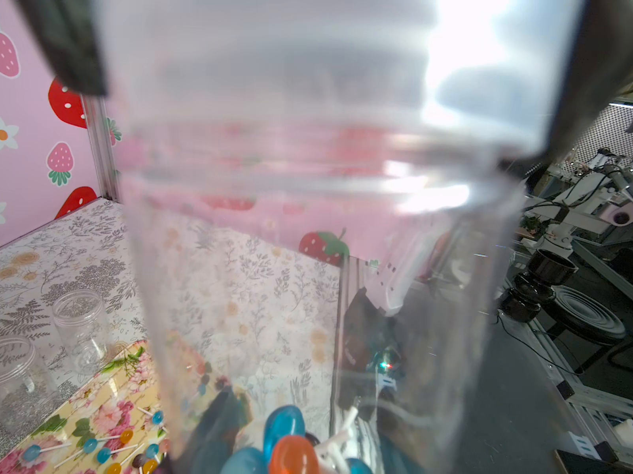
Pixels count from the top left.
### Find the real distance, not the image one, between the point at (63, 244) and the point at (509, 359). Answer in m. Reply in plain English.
They're about 1.034 metres apart.

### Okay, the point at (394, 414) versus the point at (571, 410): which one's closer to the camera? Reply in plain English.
I'd say the point at (394, 414).

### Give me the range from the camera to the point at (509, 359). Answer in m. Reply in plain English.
The depth is 0.616 metres.

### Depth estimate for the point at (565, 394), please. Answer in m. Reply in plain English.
Looks like 0.567 metres.

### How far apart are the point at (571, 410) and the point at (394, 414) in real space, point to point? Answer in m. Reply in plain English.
Estimated: 0.414 metres.

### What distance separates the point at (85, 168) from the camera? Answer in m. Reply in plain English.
The camera is 0.680 metres from the point at (85, 168).

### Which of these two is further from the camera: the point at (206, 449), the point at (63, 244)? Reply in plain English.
That would be the point at (63, 244).

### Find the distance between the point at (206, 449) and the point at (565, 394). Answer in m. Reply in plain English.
I get 0.796 metres.

